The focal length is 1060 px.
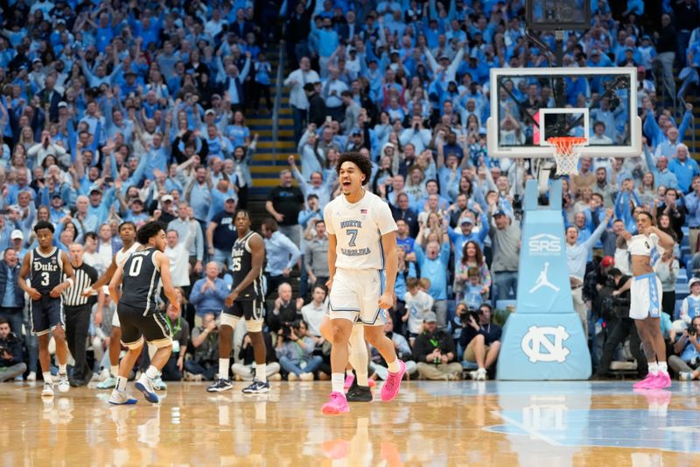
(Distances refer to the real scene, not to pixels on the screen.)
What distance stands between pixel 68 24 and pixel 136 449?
738 inches

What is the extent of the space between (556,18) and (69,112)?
10.2 meters

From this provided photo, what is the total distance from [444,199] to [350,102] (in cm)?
400

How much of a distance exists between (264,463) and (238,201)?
12.2 m

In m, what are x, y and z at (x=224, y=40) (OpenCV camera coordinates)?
(-2.75, -4.22, 23.19)

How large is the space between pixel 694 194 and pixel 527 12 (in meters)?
5.10

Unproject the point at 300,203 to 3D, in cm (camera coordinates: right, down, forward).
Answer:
(-87, -52, 1855)

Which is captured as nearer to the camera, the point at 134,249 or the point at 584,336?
the point at 134,249

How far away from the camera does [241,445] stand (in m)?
7.79

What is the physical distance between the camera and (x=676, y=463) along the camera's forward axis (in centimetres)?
681

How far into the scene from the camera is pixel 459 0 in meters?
24.8

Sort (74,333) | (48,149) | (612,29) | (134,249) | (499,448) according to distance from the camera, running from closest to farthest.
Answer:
(499,448)
(134,249)
(74,333)
(48,149)
(612,29)

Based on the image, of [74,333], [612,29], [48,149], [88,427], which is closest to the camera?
[88,427]

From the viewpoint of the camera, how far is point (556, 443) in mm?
7758

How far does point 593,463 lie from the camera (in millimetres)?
6816

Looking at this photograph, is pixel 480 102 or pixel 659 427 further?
pixel 480 102

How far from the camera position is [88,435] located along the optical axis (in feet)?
28.1

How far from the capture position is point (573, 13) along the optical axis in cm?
1524

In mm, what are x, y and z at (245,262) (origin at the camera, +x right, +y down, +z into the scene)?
(-1276, 352, 12906)

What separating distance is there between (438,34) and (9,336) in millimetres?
12073

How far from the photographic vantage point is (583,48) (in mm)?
22844

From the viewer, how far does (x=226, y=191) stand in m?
18.4

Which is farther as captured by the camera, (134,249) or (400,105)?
(400,105)
